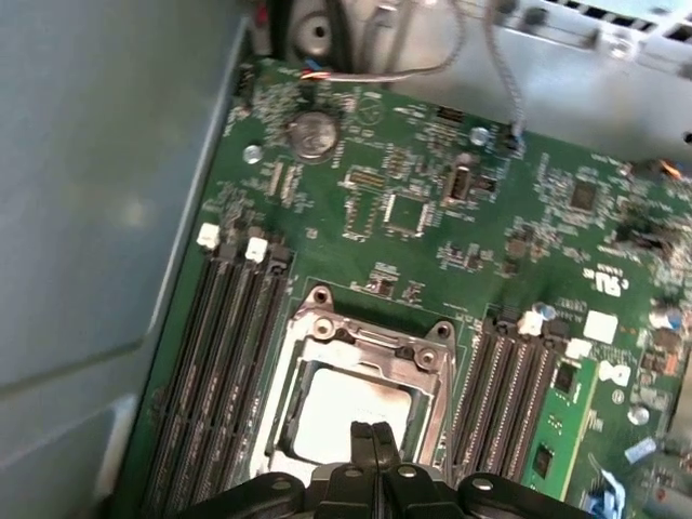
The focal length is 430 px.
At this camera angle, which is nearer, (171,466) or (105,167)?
(105,167)

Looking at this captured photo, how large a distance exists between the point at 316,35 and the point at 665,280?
198 mm

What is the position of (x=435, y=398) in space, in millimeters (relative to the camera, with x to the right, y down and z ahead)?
(38, 58, 184)

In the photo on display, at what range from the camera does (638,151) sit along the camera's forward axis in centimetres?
20.3

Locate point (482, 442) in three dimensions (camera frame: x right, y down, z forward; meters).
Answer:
(0.059, 0.077, 0.183)

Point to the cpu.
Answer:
(346, 416)

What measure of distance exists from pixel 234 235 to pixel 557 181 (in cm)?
14.6

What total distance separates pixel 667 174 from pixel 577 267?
50 millimetres

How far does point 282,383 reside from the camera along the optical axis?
18.5 cm

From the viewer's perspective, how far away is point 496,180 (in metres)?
0.179

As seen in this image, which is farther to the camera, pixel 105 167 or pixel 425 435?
pixel 425 435

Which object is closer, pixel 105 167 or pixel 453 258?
pixel 105 167

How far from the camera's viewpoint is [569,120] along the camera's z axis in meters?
0.204

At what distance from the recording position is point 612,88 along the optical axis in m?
0.204

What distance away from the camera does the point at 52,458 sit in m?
0.143

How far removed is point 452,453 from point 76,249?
162 millimetres

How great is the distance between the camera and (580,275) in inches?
7.40

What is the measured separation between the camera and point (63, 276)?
0.381 feet
